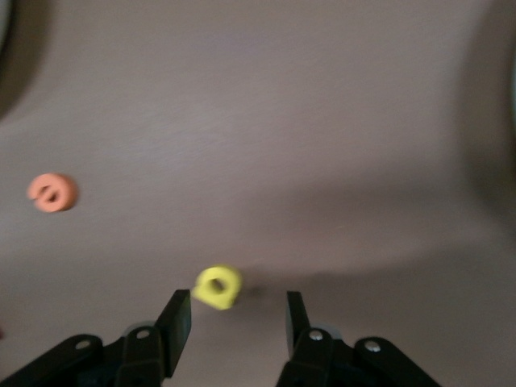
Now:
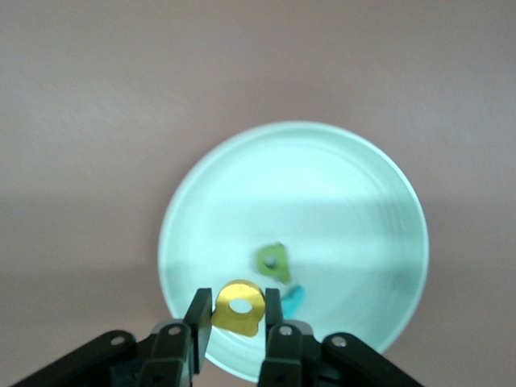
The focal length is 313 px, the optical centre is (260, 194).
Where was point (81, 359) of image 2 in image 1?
on the gripper
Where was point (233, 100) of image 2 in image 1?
out of view
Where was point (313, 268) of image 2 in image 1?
out of view
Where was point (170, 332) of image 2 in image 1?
on the gripper
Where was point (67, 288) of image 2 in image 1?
[357, 218]
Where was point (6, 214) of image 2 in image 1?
[264, 142]
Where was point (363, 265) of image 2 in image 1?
out of view
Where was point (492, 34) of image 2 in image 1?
out of view
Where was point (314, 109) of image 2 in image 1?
out of view
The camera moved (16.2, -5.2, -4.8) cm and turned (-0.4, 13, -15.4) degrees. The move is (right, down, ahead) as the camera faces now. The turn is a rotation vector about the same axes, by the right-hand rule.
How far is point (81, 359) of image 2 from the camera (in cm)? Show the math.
Match in image 1: it moves with the camera, so can't triangulate
Depth by eye ≈ 10.0 cm
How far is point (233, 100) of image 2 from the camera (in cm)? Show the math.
Match in image 1: out of view, so can't triangulate
Depth by eye ≈ 24.0 cm
